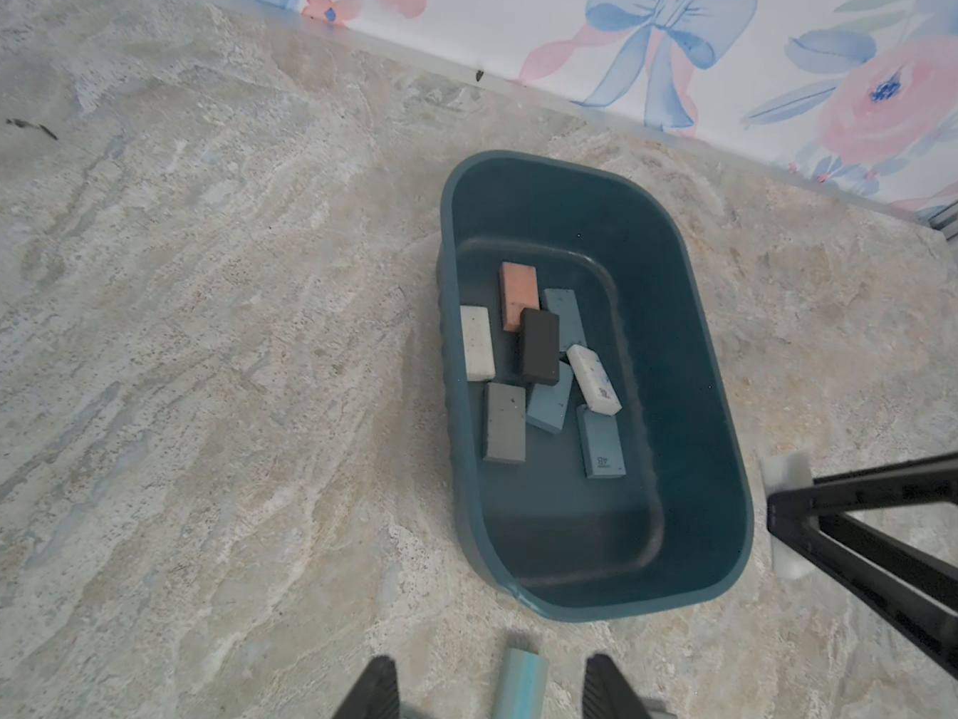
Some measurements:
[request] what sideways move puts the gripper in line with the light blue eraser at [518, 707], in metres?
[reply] 0.012 metres to the right, more or less.
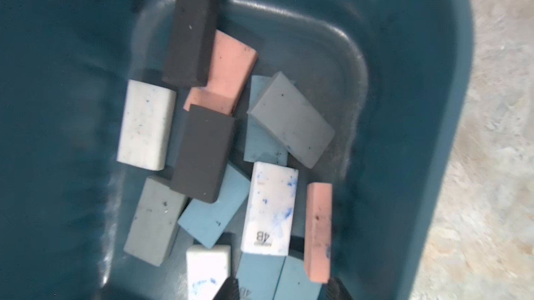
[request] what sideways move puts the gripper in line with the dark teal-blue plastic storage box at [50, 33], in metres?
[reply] 0.097 metres to the left, more or less.
